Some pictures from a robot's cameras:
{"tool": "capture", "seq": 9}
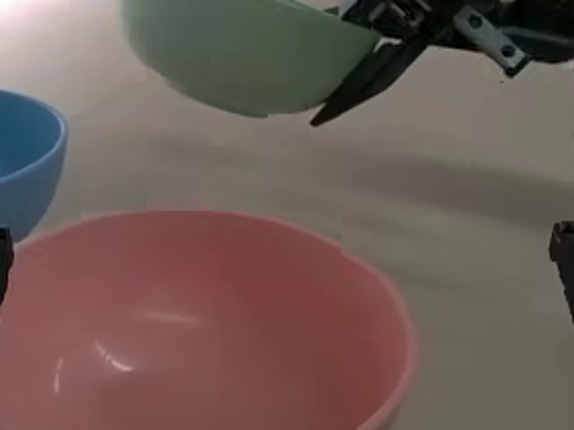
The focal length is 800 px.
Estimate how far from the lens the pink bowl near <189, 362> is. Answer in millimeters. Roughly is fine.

roughly 301mm

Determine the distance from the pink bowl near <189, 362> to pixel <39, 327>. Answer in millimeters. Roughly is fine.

roughly 57mm

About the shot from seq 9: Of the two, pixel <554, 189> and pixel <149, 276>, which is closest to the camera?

pixel <149, 276>

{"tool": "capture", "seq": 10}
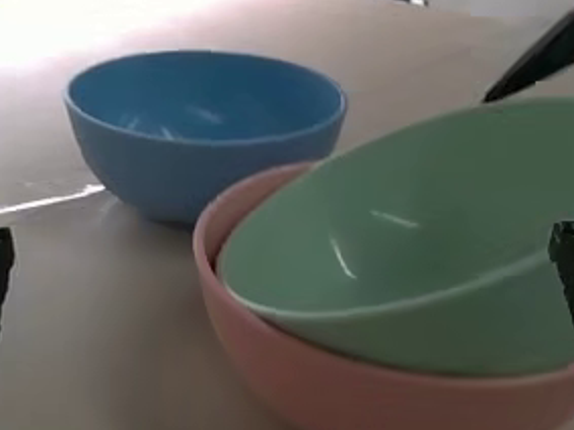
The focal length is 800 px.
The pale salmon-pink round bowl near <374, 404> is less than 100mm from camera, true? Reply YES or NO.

NO

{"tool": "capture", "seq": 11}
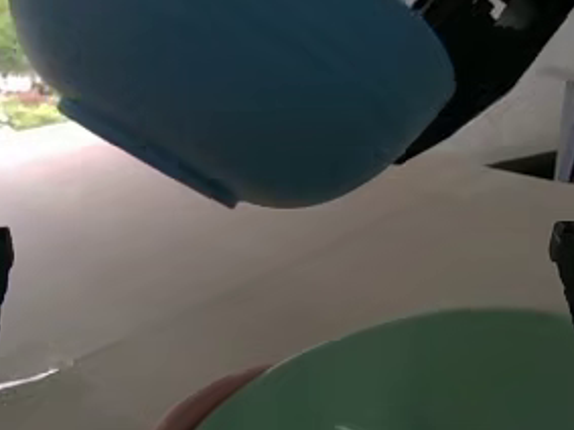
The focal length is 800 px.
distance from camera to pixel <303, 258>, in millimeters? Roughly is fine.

roughly 512mm

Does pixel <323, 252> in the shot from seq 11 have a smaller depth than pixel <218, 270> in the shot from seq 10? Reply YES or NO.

NO

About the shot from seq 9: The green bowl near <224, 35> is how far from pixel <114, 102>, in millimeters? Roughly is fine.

roughly 230mm

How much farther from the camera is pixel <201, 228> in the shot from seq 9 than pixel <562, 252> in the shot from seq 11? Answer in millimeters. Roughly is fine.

213mm

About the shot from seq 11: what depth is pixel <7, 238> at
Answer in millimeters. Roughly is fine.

roughly 96mm

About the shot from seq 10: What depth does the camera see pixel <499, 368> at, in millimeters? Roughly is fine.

roughly 198mm

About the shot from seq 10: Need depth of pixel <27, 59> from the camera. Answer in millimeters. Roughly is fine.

roughly 583mm

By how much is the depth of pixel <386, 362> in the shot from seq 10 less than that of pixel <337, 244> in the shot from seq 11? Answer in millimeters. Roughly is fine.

338mm

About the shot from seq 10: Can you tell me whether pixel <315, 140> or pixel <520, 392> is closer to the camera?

pixel <520, 392>

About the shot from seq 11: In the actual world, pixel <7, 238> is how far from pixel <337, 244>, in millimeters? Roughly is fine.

roughly 449mm

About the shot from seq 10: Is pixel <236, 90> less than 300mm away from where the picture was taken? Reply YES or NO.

NO

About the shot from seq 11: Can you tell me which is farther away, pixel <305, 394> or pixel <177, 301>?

pixel <177, 301>

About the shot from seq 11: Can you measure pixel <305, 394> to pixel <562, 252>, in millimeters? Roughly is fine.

roughly 176mm

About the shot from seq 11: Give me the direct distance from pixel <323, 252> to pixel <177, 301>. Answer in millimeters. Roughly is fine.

roughly 118mm

